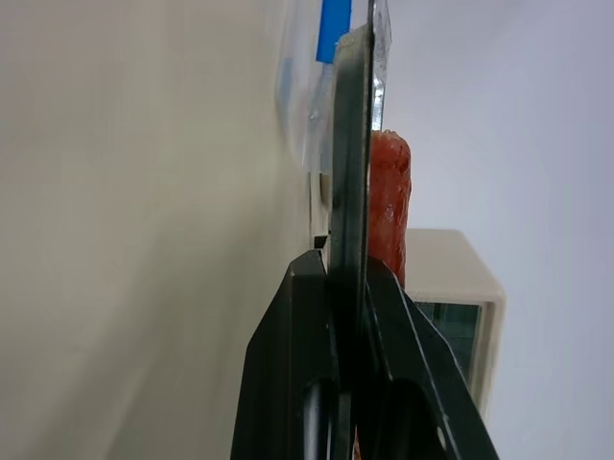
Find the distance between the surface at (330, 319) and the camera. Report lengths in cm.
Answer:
6.2 cm
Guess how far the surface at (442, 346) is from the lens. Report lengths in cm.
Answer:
6.3 cm
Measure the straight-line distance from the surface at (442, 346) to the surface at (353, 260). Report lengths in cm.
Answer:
2.1 cm
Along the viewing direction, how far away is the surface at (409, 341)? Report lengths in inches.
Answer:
2.4 in
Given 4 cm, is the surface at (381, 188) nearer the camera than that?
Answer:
no
